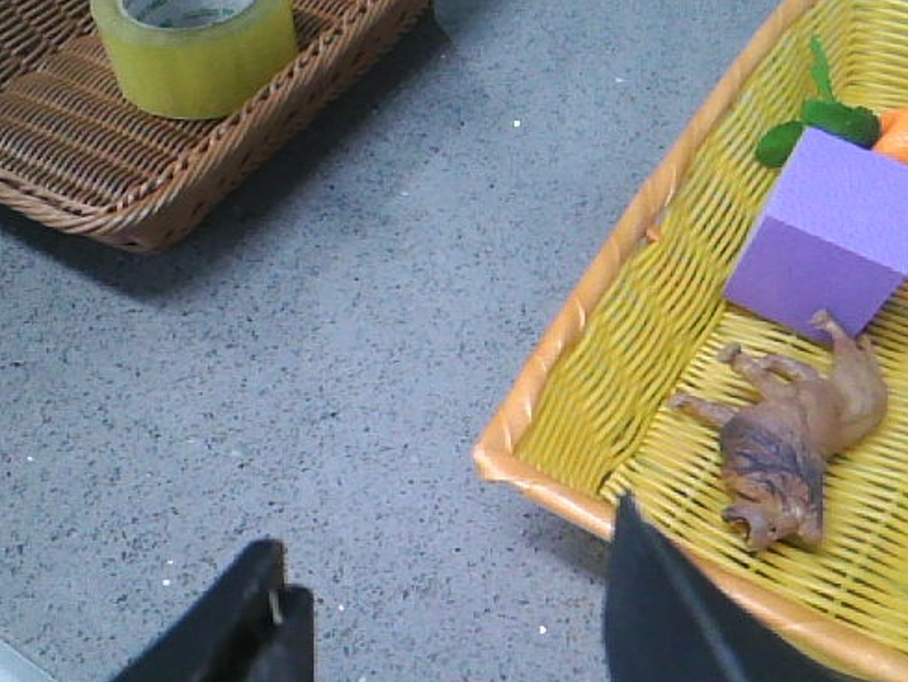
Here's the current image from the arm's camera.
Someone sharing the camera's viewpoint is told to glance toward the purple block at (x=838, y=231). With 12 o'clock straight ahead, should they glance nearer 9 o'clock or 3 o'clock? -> 3 o'clock
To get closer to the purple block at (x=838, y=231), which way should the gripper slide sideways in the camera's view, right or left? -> right
